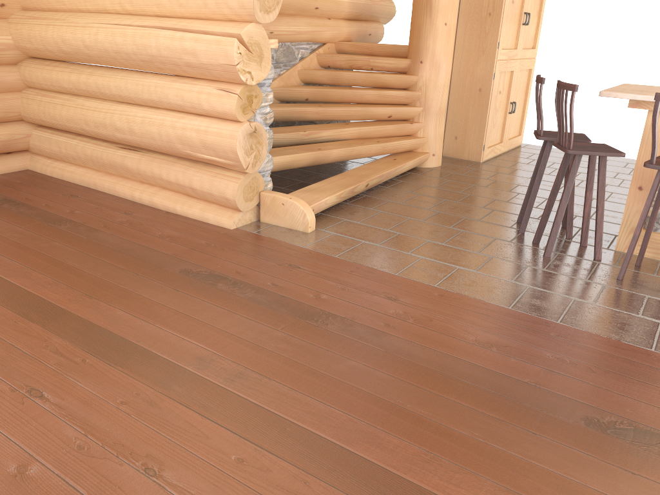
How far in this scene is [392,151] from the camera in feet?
22.2

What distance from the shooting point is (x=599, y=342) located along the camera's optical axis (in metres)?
3.28

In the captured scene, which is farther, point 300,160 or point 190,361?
point 300,160

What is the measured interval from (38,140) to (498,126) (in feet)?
19.3

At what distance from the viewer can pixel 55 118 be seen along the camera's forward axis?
583 cm

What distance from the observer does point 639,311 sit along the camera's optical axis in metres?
3.68

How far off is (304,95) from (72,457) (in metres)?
5.29

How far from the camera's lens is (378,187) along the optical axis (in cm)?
629

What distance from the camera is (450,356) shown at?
307cm

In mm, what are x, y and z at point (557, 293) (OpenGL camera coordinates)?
(1549, -313, -3886)

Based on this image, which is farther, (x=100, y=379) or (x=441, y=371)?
(x=441, y=371)

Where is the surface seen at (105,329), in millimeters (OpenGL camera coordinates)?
(-1248, -453, -3175)

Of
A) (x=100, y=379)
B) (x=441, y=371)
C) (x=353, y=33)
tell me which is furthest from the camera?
(x=353, y=33)

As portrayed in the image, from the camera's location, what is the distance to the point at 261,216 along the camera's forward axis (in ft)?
16.4

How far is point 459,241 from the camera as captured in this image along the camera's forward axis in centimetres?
477

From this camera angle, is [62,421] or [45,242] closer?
[62,421]

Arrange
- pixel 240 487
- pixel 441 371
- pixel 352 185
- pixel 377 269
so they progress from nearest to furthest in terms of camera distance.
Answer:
pixel 240 487 < pixel 441 371 < pixel 377 269 < pixel 352 185

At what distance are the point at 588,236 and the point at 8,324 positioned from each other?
14.8ft

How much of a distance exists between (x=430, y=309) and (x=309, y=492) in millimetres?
1689

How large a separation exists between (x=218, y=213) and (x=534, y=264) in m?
2.60

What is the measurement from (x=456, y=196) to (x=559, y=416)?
12.2 feet

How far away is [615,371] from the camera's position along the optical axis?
3003mm

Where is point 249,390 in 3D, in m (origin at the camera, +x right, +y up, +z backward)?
(-0.38, -0.68, -2.71)
